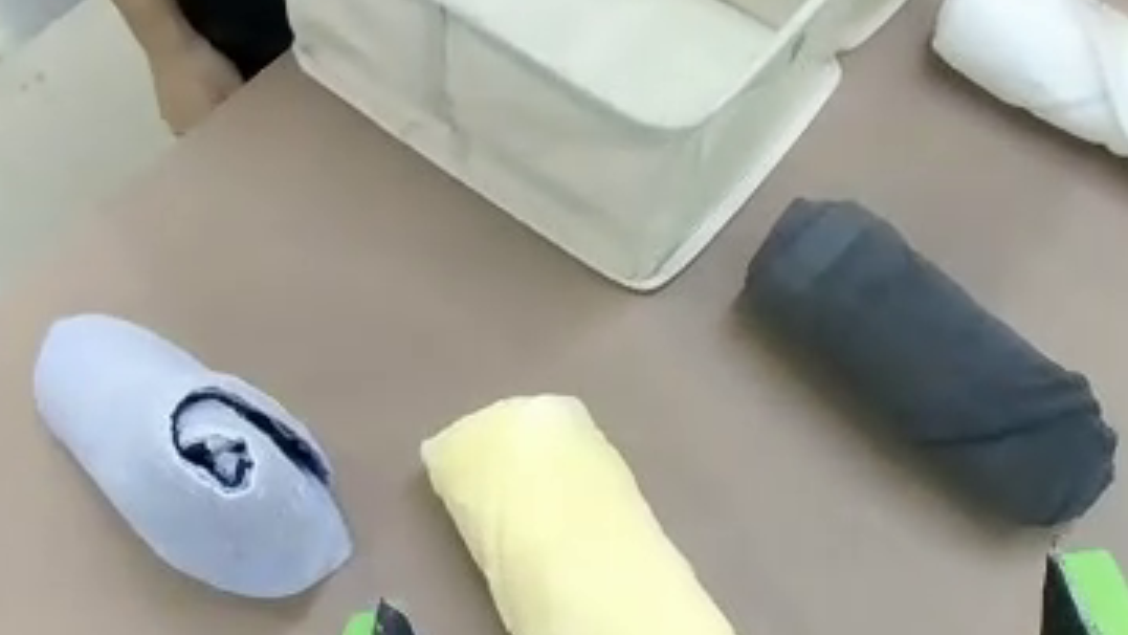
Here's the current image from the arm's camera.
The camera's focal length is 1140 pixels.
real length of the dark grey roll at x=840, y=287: 209 millimeters
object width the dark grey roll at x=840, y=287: 76 millimeters
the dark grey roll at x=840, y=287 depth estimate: 547 millimeters
